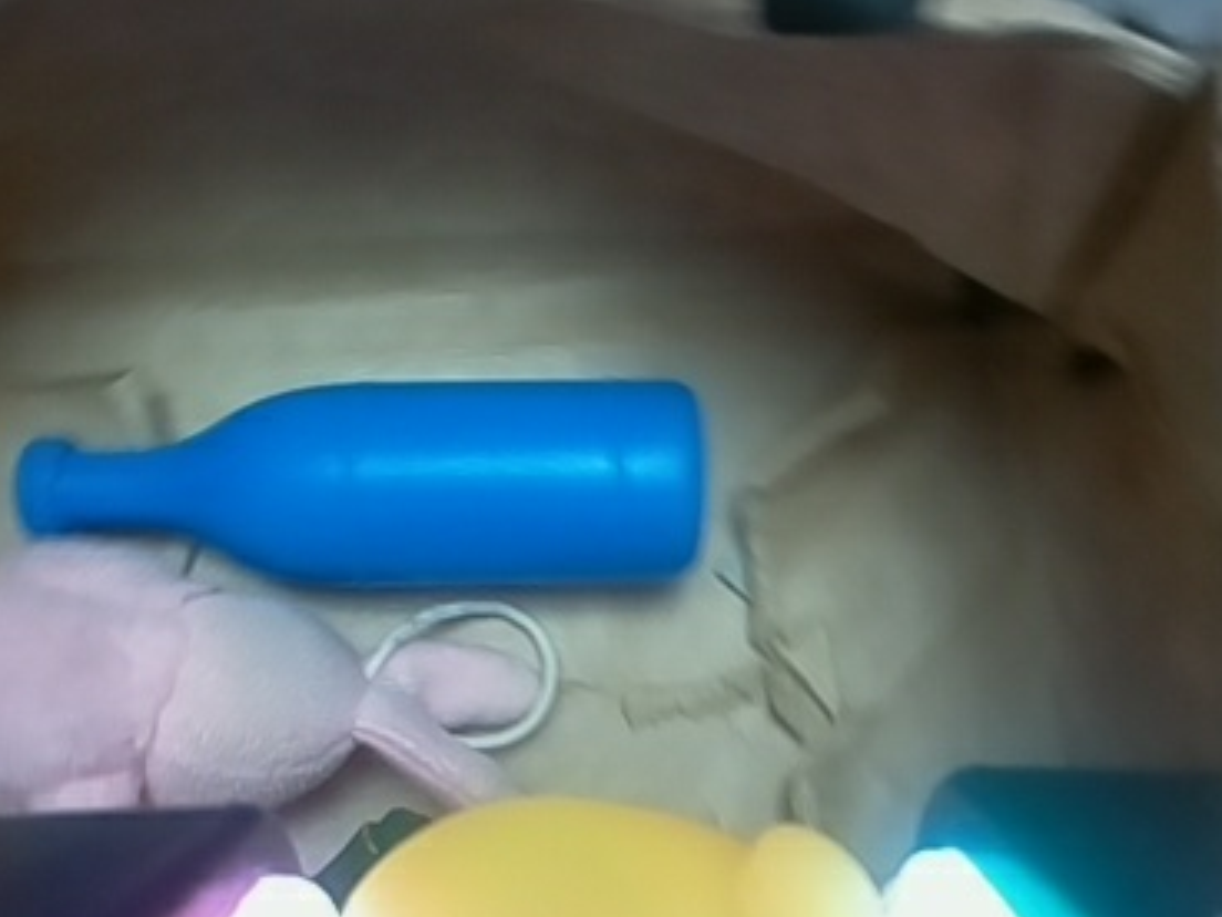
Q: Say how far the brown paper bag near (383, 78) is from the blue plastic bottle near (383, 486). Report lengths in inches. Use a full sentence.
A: Between the brown paper bag near (383, 78) and the blue plastic bottle near (383, 486), the distance is 2.6 inches.
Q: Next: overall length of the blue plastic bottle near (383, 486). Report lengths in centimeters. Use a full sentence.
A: Taking its longest dimension, the blue plastic bottle near (383, 486) measures about 11.2 centimeters.
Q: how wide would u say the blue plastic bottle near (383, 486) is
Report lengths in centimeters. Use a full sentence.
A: The real width of the blue plastic bottle near (383, 486) is roughly 3.3 centimeters.
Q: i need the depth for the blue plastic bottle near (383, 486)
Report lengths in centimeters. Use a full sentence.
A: The z-distance from the camera to the blue plastic bottle near (383, 486) is 17.1 centimeters.
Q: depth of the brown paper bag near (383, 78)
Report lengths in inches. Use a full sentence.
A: Along the camera's viewing axis, the brown paper bag near (383, 78) is 6.9 inches out.
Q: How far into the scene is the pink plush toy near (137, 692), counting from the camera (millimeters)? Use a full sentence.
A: From the lens, the pink plush toy near (137, 692) is about 151 millimeters away.
